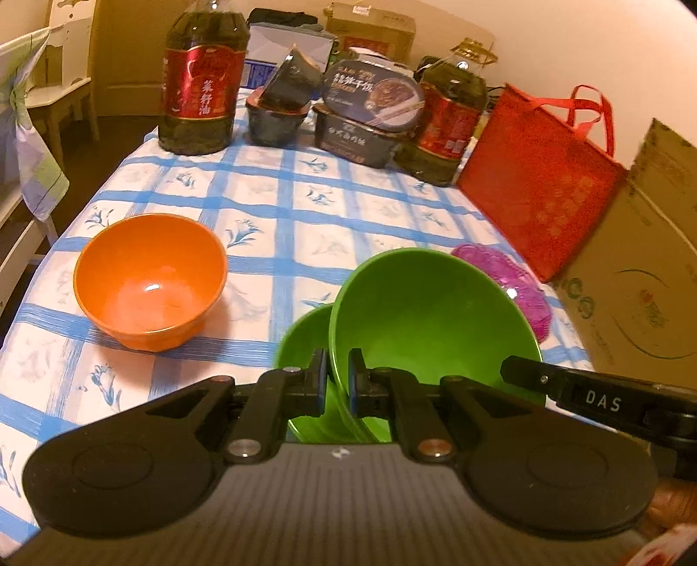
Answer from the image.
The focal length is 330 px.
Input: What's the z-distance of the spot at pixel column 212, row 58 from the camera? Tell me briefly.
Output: About 42.1 centimetres from the camera.
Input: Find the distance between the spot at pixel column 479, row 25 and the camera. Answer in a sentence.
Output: It's 132.5 centimetres away.
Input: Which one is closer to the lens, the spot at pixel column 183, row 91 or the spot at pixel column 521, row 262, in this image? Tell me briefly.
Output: the spot at pixel column 183, row 91
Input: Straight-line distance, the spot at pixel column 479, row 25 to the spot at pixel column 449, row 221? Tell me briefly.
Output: 163.7 centimetres
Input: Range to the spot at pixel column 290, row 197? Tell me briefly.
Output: About 50.2 centimetres.
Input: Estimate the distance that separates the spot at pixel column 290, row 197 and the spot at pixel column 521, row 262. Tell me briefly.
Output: Just about 45.1 centimetres.
